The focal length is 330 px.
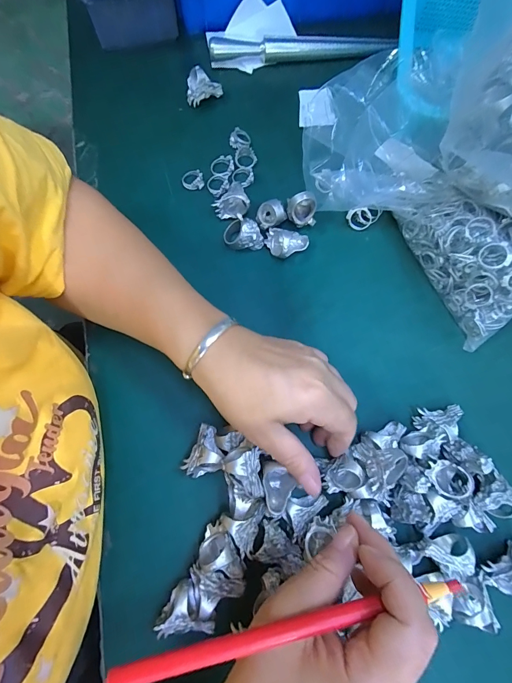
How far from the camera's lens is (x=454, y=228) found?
0.902 ft

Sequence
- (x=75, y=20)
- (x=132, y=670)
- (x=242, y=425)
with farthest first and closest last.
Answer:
(x=75, y=20), (x=242, y=425), (x=132, y=670)

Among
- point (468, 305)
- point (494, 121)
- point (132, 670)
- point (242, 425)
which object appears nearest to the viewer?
point (132, 670)

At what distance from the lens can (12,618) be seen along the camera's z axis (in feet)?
0.53

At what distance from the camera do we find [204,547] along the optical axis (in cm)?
24.1

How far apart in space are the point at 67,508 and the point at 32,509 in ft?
0.07

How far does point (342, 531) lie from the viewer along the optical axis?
196 mm

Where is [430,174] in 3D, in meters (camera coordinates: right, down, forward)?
(0.156, -0.148, 0.298)

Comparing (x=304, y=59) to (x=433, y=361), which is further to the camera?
(x=304, y=59)

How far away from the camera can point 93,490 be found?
0.730 feet

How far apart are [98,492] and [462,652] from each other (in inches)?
11.19

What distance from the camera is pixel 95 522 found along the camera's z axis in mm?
220

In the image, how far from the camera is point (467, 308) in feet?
0.96

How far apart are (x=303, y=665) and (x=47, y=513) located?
15.0cm

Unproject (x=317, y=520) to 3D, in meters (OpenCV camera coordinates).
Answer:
(0.044, 0.127, 0.238)

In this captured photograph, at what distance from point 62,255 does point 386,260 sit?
0.28m

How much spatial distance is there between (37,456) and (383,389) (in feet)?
0.84

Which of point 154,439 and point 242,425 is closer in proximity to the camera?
point 242,425

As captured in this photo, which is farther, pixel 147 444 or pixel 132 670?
pixel 147 444

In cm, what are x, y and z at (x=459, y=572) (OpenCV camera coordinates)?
(14.5, 16.5, 23.9)

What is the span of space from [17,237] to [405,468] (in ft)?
0.96

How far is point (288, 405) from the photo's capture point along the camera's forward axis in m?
0.21

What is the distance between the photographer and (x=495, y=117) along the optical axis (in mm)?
238
